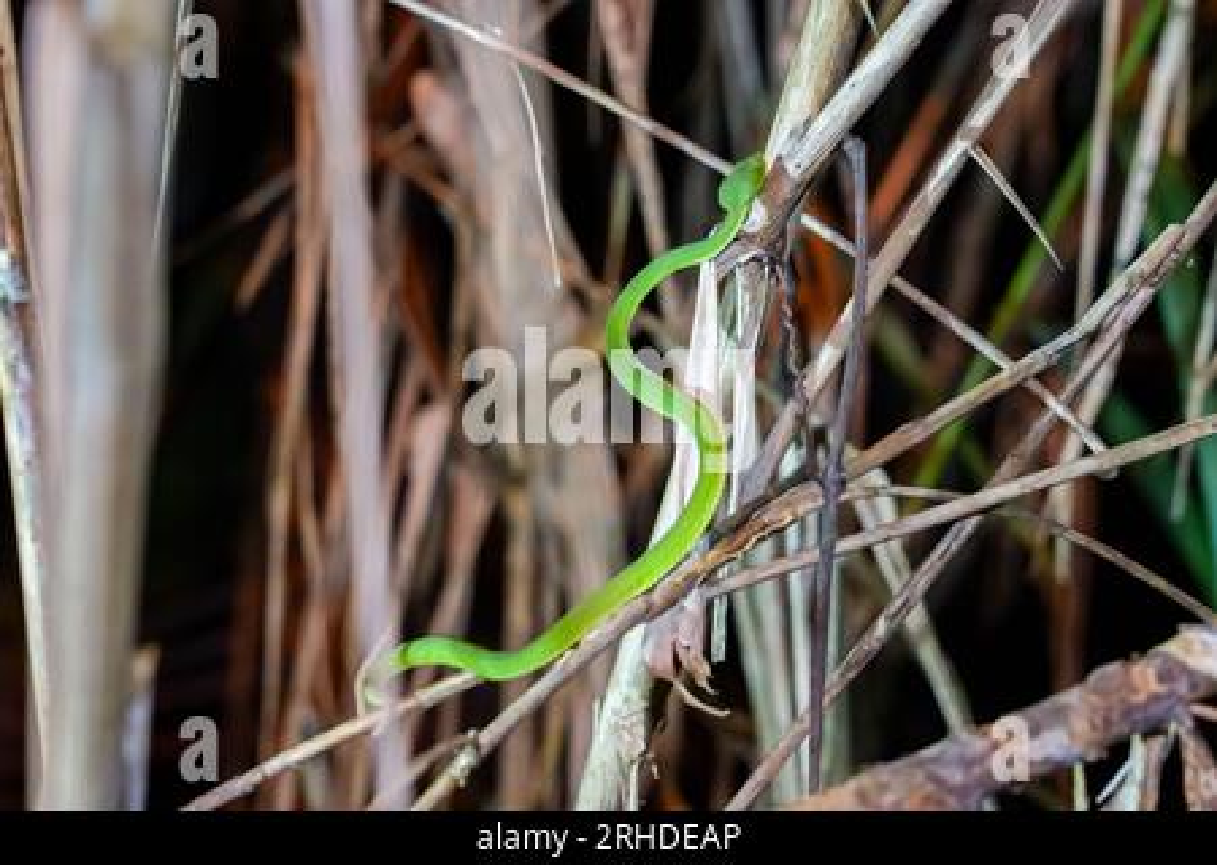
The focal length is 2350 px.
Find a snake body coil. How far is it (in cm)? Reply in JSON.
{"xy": [661, 404], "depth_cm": 118.4}
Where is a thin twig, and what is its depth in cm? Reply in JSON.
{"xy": [837, 452], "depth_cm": 103.4}
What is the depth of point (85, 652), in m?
0.809
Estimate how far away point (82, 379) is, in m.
0.786
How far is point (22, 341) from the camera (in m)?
1.106
